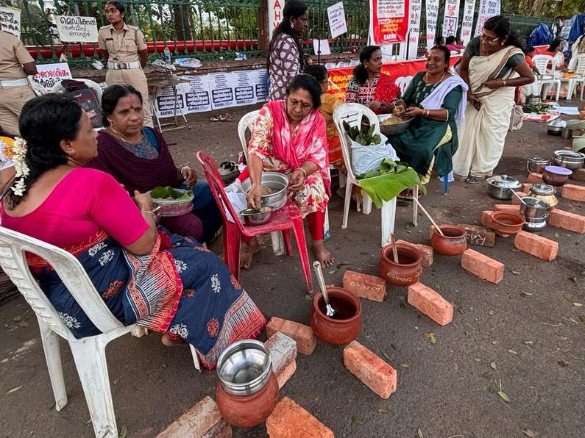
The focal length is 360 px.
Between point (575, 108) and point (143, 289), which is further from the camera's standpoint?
point (575, 108)

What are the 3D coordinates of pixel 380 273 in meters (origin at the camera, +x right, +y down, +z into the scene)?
(0.67, 0.41, 2.68)

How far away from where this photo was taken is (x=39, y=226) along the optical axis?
4.90ft

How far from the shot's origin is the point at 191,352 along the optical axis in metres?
2.16

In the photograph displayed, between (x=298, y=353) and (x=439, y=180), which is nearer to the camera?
(x=298, y=353)

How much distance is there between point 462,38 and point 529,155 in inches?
259

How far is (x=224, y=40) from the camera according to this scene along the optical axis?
8191 mm

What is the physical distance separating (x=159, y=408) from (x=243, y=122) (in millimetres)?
2425

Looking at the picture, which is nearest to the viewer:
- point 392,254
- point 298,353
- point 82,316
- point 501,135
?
point 82,316

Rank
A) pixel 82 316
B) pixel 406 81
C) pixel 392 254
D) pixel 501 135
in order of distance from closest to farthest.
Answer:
pixel 82 316 < pixel 392 254 < pixel 501 135 < pixel 406 81

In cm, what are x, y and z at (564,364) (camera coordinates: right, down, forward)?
(162, 87, 207)

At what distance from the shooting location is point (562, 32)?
15510mm

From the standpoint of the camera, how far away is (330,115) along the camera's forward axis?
386cm

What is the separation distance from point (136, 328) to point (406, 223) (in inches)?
114

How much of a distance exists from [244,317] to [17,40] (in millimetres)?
5023

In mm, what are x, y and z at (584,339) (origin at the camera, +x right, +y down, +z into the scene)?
(1876, 777, 2243)

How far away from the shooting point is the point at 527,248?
317cm

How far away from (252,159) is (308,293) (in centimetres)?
114

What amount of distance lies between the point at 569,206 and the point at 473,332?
2.70m

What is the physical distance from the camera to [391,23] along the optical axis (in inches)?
282

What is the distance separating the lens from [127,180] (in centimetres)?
263

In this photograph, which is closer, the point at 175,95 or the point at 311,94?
the point at 311,94

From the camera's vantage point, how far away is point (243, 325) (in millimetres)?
2154
